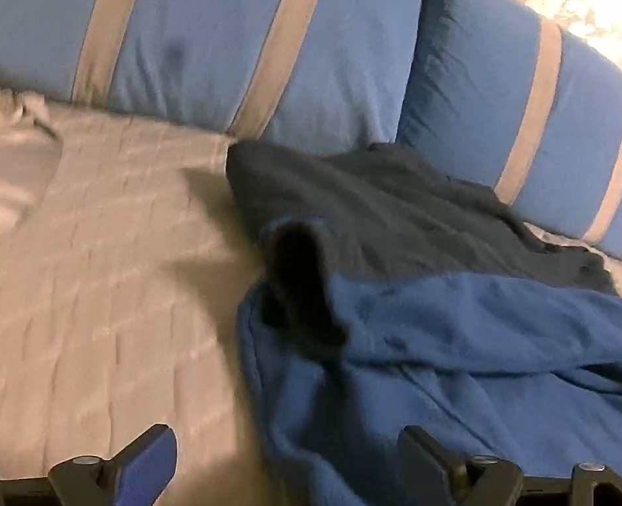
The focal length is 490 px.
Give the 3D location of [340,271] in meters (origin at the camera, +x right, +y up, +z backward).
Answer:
(0.019, -0.012, -0.312)

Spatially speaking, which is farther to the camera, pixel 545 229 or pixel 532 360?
pixel 545 229

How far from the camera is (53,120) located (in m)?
0.466

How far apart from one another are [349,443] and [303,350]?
0.233 ft

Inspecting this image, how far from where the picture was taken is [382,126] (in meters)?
0.600

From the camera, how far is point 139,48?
472 millimetres

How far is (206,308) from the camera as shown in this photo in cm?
32.6

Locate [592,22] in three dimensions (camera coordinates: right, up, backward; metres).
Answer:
(0.493, 0.421, -0.678)

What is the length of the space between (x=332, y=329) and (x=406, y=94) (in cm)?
43.0

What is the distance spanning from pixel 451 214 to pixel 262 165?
0.728 feet

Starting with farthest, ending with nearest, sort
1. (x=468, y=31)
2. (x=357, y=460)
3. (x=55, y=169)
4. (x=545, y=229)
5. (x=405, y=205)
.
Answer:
(x=545, y=229) > (x=468, y=31) > (x=405, y=205) > (x=55, y=169) > (x=357, y=460)

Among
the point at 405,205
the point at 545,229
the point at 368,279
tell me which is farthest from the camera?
the point at 545,229

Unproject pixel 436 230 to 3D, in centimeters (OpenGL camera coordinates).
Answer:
(12.1, 2.4, -46.2)

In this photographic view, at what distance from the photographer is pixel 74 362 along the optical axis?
24.8cm

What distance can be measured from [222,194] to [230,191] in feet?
0.036

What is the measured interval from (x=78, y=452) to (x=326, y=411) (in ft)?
0.453

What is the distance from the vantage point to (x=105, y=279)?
314 mm

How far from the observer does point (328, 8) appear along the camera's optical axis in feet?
1.729

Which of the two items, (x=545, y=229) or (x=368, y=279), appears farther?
(x=545, y=229)

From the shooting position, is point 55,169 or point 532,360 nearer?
point 532,360

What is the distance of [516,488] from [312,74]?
0.534 m

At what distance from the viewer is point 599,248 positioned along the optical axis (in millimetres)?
730

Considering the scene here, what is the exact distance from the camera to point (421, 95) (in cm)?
61.4
